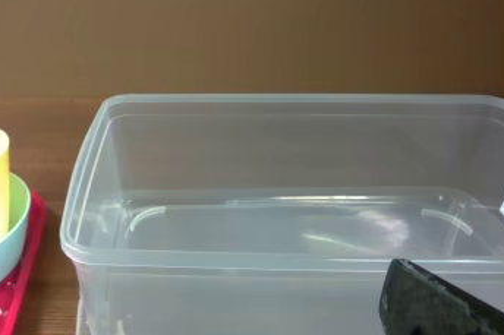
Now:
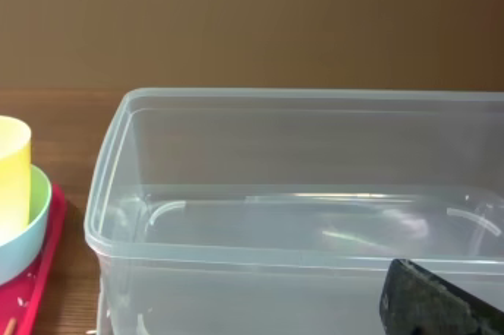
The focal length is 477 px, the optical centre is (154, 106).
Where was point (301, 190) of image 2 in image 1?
[279, 194]
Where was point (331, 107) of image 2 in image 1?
[307, 111]
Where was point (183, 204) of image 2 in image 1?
[163, 209]
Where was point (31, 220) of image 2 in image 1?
[10, 228]
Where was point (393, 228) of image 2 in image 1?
[369, 230]
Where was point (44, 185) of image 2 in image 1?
[23, 192]
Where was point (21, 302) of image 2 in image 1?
[0, 311]
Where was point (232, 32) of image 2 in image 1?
[211, 38]
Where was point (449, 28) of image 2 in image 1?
[422, 32]
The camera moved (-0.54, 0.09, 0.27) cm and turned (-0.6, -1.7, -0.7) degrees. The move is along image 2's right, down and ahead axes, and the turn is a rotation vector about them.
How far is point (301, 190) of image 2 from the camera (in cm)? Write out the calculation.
Match in image 1: (279, 194)
Lens distortion: small
Corrected for the turn = (279, 194) rotated by (0.6, 1.7, 0.7) degrees = (293, 191)
Disparity in x = 293 - 301 = -8 px, too small to triangulate
Depth ≈ 41.4 cm
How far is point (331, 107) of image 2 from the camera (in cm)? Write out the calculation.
Match in image 1: (307, 111)
Lens distortion: small
Corrected for the turn = (307, 111) rotated by (0.6, 1.7, 0.7) degrees = (323, 108)
Disparity in x = 323 - 331 = -8 px, too small to triangulate
Depth ≈ 37.6 cm
